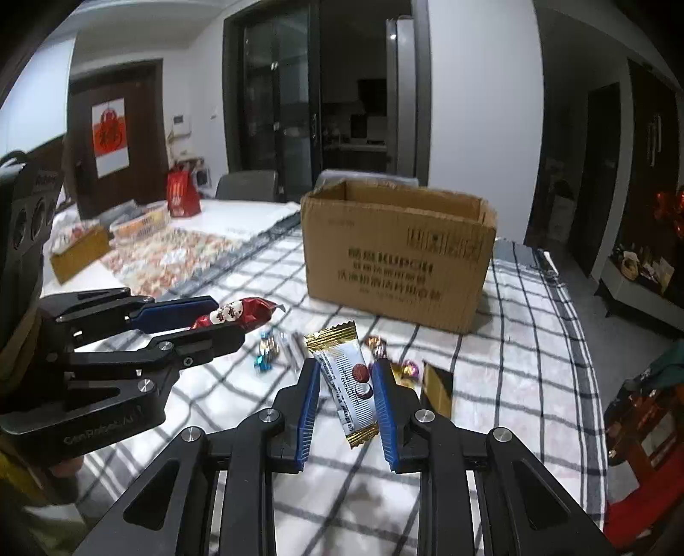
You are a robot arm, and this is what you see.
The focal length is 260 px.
Is the small basket at (141, 223) farther from the camera than the patterned cloth at (170, 261)?
a) No b) Yes
b)
I'd like to know which is nearer the camera: the spot at pixel (427, 510) or the red gift bag at (183, 192).
a) the red gift bag at (183, 192) b) the spot at pixel (427, 510)
b)
Camera-to-checked tablecloth at (526, 342) range?
a) 9.5 centimetres b) 13.9 centimetres c) 20.4 centimetres d) 29.9 centimetres
d)
The dark gold-edged packet at (437, 385) is how far from the camera?
a) 24.1 centimetres b) 91.6 centimetres c) 12.4 centimetres d) 47.0 centimetres
a)
Which is nearer to us in this shot, the spot at pixel (139, 322) or the spot at pixel (203, 163)?
a) the spot at pixel (139, 322) b) the spot at pixel (203, 163)
a)
Can you tell me whether the spot at pixel (303, 330) or the spot at pixel (355, 72) is closer to the camera?
a) the spot at pixel (303, 330) b) the spot at pixel (355, 72)
a)
Of the spot at pixel (370, 400) and the spot at pixel (263, 344), which is a longer way from the camera?
a) the spot at pixel (263, 344) b) the spot at pixel (370, 400)
a)
Between the dark gold-edged packet at (437, 385) and the checked tablecloth at (526, 342), how far is it?
a) 5.1 centimetres b) 16.9 centimetres c) 9.3 centimetres d) 2.8 centimetres
b)
